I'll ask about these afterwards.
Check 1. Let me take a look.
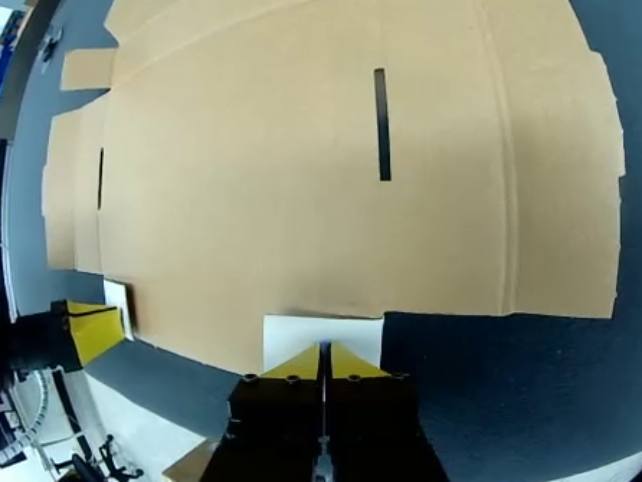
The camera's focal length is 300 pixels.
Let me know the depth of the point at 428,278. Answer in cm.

It's roughly 9.8 centimeters from the lens.

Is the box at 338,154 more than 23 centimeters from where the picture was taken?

No.

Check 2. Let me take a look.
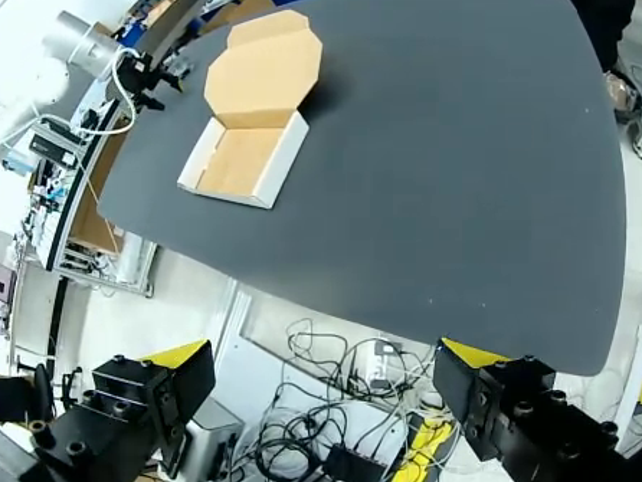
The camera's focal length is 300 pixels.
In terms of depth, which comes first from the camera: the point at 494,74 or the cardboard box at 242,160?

The point at 494,74, by the look of it.

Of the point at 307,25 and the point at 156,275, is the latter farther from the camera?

Yes.

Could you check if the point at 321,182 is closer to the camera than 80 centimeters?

Yes.

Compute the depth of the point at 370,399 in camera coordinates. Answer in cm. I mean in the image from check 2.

That's 91.9 centimeters.

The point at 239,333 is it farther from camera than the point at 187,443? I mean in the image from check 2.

Yes.

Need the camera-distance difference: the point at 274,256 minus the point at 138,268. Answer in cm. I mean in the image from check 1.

Depth difference is -3.6 centimeters.

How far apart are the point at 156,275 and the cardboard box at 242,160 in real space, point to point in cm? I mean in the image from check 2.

That's roughly 155.0 centimeters.

